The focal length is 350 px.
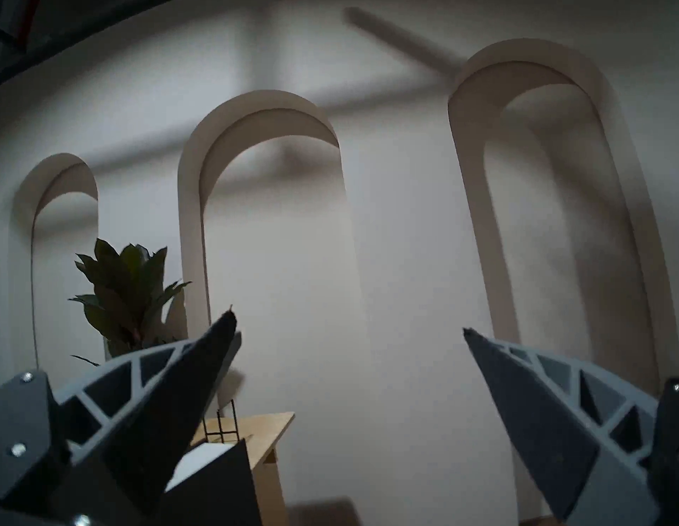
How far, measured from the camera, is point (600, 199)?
1.43 metres

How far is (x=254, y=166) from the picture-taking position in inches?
68.54

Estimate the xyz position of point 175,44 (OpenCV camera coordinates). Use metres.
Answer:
(-0.902, -1.177, 1.691)

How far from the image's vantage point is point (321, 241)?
5.379ft

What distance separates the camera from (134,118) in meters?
1.68

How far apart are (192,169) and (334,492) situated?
5.592ft

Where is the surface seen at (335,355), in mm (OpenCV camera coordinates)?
(-20, 425, 1584)

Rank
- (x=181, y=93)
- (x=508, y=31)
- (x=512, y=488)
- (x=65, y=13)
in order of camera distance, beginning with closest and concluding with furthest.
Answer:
(x=512, y=488)
(x=508, y=31)
(x=181, y=93)
(x=65, y=13)

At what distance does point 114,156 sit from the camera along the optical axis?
168.2 centimetres

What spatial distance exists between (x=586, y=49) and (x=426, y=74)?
0.78 m

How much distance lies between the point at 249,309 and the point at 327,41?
1.36m

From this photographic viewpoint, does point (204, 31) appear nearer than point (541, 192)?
No

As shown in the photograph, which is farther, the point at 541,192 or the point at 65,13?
the point at 65,13

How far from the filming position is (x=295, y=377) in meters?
1.61

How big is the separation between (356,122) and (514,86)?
2.735ft

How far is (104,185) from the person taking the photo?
1.68 metres

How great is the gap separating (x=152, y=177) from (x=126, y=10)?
3.953ft

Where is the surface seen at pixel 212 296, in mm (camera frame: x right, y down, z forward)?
(-635, 175, 1724)

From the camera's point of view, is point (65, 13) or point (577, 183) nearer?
point (577, 183)

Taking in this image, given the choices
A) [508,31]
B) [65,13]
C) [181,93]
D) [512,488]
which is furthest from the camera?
[65,13]

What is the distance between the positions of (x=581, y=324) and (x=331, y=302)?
44.55 inches

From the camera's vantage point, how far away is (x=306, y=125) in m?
1.71

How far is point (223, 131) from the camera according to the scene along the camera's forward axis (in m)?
1.78
